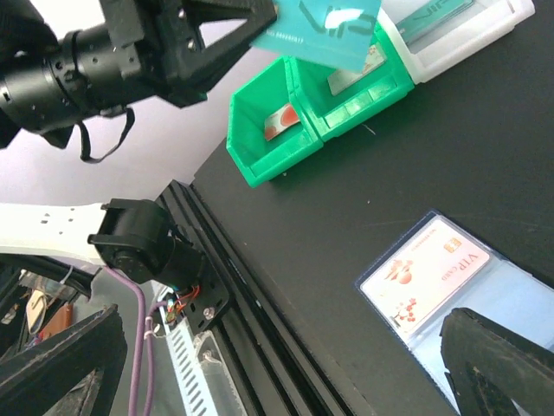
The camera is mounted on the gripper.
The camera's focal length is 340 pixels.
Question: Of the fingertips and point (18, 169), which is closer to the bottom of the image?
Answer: The fingertips

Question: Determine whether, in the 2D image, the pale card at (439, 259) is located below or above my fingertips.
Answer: Above

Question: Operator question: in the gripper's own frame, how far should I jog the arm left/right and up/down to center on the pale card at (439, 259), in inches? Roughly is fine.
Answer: 5 in to the right; 3 in down

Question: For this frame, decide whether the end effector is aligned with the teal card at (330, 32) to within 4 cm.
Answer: Nope

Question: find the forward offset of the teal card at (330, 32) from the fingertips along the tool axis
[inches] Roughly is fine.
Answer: About 8 in

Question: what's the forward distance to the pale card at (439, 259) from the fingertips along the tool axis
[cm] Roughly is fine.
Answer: About 16 cm

